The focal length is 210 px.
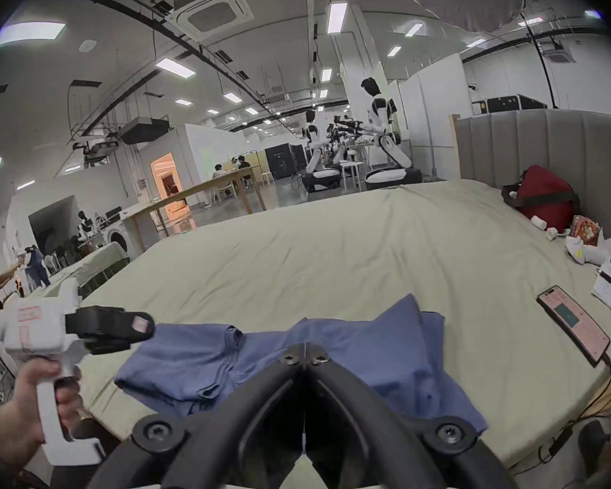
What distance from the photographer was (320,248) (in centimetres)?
55.1

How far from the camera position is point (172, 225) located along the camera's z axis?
5435 mm

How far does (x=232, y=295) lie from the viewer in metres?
0.432

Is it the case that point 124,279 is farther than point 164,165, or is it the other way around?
point 164,165

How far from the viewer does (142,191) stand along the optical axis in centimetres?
612.4

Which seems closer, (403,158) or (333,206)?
(333,206)

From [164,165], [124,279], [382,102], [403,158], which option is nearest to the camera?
[124,279]

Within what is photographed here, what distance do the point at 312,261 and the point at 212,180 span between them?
175.2cm

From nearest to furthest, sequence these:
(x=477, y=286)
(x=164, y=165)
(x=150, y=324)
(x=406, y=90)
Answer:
(x=150, y=324) < (x=477, y=286) < (x=406, y=90) < (x=164, y=165)

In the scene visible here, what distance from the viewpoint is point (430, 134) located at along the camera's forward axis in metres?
2.623

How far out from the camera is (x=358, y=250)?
49.4 cm

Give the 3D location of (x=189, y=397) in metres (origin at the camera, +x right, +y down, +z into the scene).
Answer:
(-0.147, 0.190, 0.194)

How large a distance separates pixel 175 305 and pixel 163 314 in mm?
37

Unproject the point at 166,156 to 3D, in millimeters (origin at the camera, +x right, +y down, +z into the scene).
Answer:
(-4964, -3228, 6195)

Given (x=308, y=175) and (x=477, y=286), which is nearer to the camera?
(x=477, y=286)

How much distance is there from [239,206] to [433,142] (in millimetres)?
4469

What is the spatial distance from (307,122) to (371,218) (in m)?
3.527

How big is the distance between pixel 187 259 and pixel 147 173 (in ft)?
26.955

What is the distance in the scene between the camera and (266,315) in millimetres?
350

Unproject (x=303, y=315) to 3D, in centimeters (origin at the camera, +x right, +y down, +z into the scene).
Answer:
(-0.4, 11.5, 33.2)

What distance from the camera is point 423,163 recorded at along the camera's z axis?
311.7 cm

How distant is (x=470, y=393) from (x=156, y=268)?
101.4cm

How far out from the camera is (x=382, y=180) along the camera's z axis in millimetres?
2321
